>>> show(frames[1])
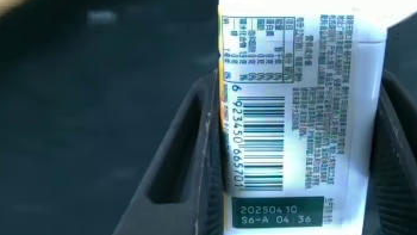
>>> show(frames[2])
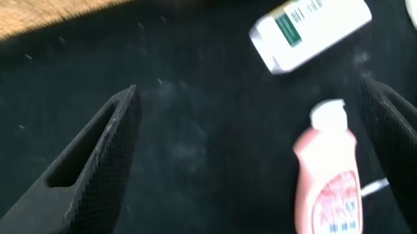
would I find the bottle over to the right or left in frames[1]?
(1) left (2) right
2
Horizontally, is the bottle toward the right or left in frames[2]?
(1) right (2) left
1
